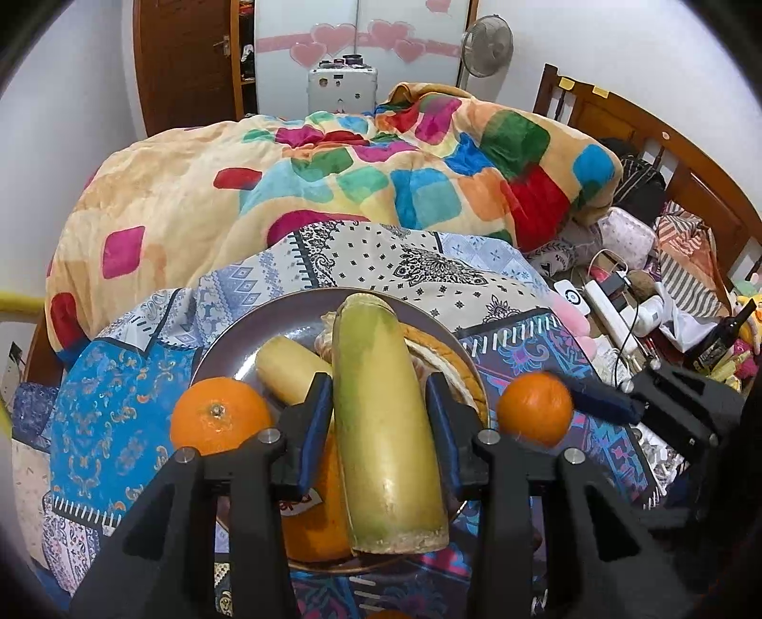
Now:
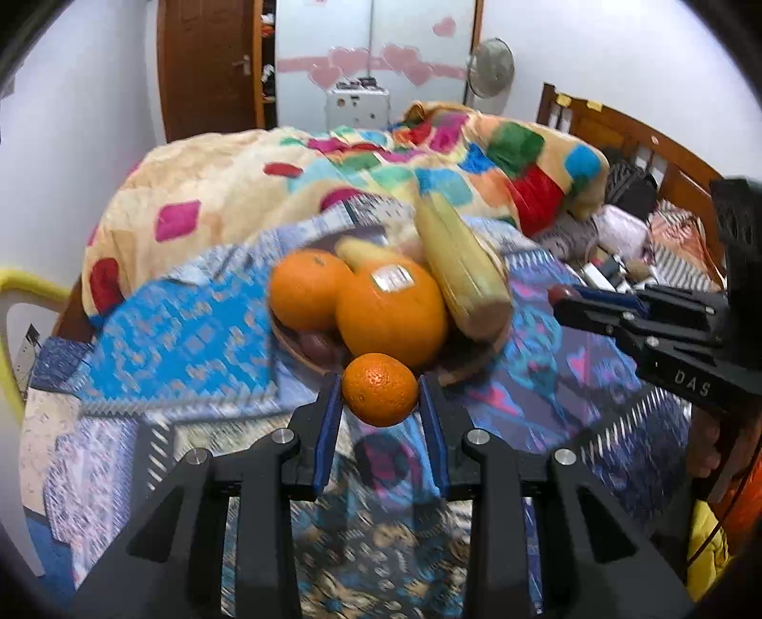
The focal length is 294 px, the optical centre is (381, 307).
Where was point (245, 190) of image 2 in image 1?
[191, 213]
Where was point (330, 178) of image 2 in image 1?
[282, 198]
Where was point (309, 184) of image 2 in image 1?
[258, 205]
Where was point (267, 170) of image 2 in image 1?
[218, 183]
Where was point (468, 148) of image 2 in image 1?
[460, 140]
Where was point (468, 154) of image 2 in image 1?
[459, 147]
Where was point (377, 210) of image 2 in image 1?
[336, 242]
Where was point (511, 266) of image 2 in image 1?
[499, 346]
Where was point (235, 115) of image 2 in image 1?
[214, 97]
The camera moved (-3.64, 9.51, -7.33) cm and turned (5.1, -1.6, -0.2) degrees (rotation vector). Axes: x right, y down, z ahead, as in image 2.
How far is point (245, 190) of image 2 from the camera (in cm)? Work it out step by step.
Match in image 1: (191, 213)
Lens distortion: too large to triangulate
Depth by eye ~ 44.7 cm
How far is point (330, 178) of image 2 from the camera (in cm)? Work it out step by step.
Match in image 1: (282, 198)
Lens distortion: too large to triangulate
Depth by eye ~ 43.9 cm
